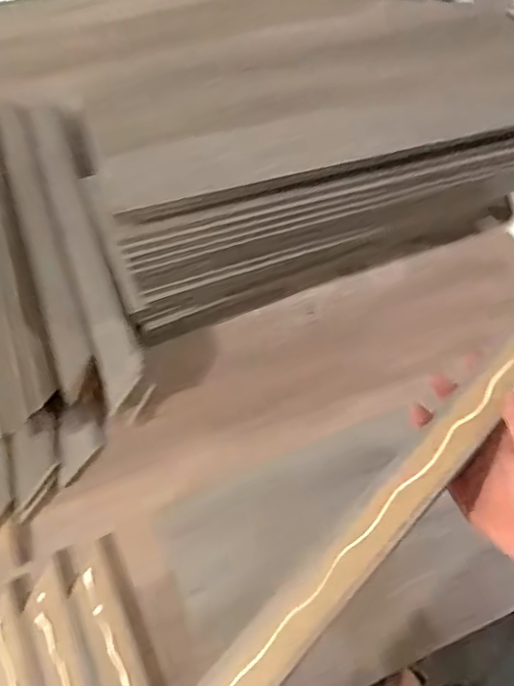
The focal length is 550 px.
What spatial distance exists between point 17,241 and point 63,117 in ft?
0.705

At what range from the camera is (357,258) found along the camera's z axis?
0.747 metres

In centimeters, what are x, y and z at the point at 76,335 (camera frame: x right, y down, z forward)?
(-21.4, -0.9, 66.5)

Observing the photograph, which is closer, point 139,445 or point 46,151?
point 139,445

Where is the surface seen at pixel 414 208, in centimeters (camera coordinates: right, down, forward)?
(21.6, -18.4, 74.2)

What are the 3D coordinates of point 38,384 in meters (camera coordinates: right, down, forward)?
(-0.249, 0.048, 0.642)

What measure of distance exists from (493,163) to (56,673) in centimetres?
70.7

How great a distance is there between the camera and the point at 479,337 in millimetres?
650

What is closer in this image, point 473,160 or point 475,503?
point 475,503

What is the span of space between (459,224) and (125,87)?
0.487m

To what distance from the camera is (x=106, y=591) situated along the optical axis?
0.565m

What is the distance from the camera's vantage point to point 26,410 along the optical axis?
633mm

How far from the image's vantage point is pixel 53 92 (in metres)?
0.902

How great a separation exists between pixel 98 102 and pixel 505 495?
62.1 centimetres

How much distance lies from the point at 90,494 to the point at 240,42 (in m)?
0.707

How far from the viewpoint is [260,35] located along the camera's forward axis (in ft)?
2.864

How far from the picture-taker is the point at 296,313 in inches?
28.71

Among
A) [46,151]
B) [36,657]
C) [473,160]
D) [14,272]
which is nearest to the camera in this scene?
[36,657]

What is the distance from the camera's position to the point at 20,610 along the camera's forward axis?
0.562 meters

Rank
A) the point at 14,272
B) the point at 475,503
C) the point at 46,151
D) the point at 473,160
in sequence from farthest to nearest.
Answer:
the point at 46,151 > the point at 14,272 > the point at 473,160 > the point at 475,503

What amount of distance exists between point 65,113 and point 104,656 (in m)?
0.714

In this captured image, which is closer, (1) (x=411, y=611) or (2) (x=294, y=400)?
(1) (x=411, y=611)

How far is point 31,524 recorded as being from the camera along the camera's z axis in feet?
1.987
